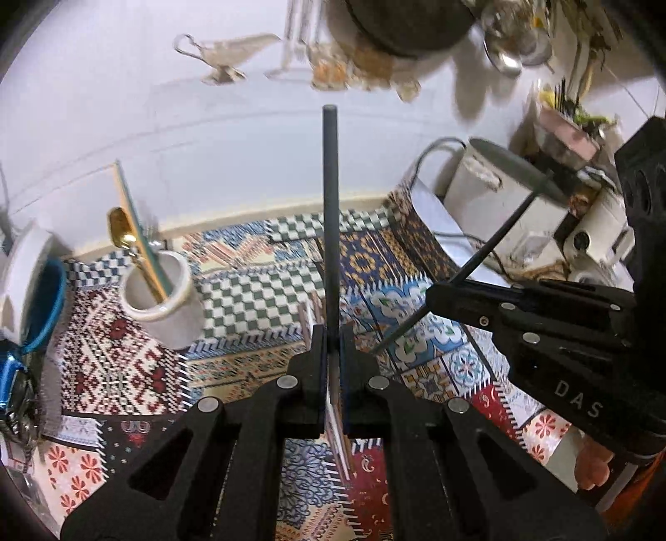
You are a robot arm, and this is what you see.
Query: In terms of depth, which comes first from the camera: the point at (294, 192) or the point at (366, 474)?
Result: the point at (366, 474)
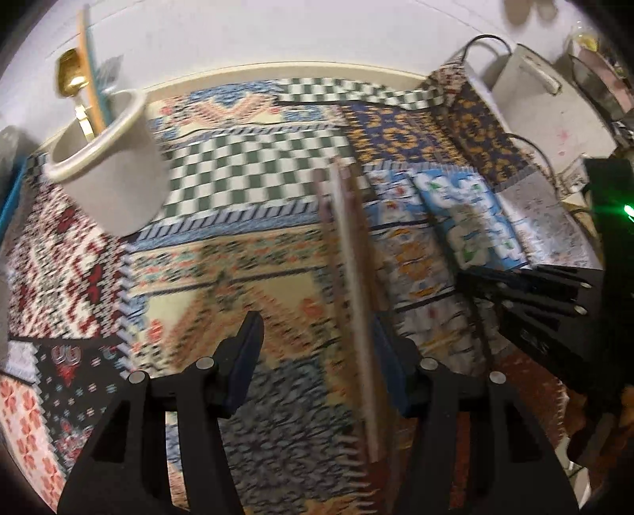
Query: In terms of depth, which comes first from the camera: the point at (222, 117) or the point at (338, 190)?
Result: the point at (338, 190)
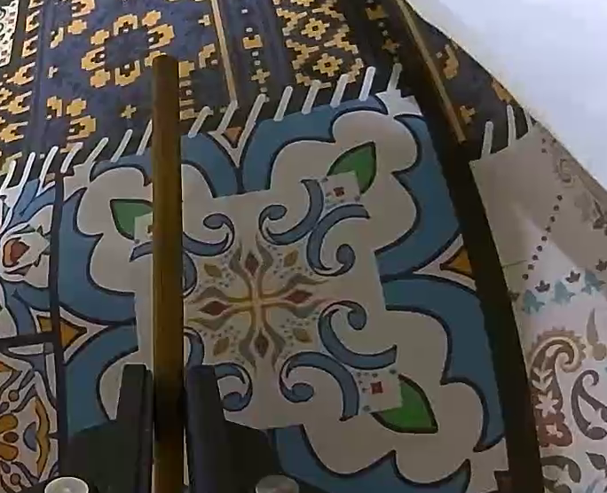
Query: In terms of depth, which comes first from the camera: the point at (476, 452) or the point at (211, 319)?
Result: the point at (476, 452)
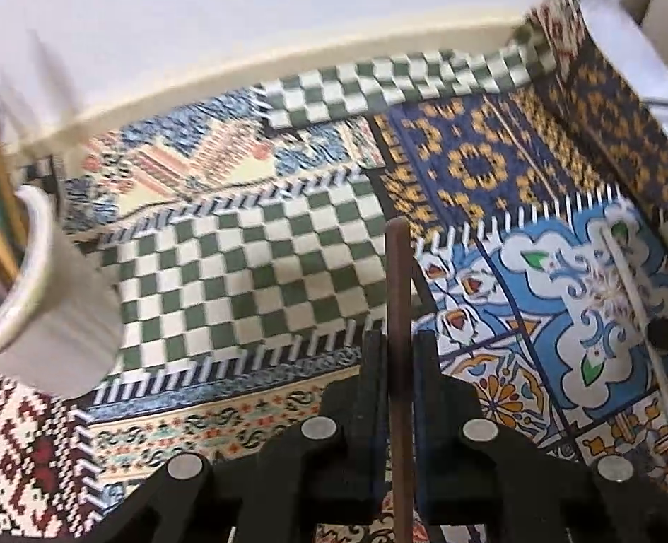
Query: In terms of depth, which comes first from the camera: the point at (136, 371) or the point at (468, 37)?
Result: the point at (136, 371)
